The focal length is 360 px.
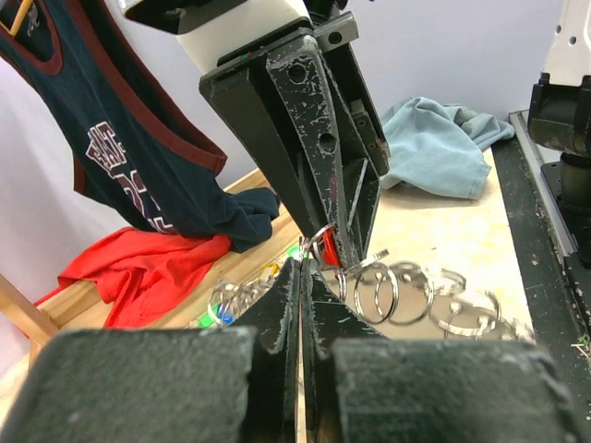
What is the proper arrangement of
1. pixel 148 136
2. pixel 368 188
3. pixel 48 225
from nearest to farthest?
1. pixel 368 188
2. pixel 148 136
3. pixel 48 225

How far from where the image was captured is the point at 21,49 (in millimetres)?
443

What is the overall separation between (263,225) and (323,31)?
339 millimetres

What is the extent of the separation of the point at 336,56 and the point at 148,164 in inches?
11.71

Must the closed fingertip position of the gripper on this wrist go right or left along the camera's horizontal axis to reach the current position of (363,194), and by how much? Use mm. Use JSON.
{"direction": "right", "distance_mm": 36}

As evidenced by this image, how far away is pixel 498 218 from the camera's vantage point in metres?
0.45

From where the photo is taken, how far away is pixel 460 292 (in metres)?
0.37

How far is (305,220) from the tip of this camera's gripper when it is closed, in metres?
0.03

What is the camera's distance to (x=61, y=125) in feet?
1.79

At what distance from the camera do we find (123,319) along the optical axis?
1.450 ft

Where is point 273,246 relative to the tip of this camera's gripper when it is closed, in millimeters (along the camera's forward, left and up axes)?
(379, 40, -17)

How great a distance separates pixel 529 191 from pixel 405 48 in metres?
0.34

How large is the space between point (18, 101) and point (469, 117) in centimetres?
75.5

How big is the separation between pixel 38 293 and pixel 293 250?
1.470 ft

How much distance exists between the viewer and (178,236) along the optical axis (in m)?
0.52

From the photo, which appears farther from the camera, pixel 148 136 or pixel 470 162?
pixel 470 162

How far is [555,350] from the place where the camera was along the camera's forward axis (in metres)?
0.30

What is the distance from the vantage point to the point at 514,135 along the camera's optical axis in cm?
60.4

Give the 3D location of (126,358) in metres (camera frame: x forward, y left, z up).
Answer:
(0.032, 0.016, -0.012)

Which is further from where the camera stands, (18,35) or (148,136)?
(18,35)

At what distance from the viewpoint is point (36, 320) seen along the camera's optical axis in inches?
18.40

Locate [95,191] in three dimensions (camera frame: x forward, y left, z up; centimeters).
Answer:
(61.5, 35.1, 5.2)

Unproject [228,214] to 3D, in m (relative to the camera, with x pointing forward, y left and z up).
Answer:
(0.423, 0.084, 0.009)

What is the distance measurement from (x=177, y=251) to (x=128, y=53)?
0.843 ft

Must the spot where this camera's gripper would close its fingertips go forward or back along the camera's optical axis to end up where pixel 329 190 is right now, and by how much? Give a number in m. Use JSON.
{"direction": "forward", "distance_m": 0.019}

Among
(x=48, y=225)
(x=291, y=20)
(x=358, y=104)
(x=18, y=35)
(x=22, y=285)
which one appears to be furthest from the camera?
(x=48, y=225)
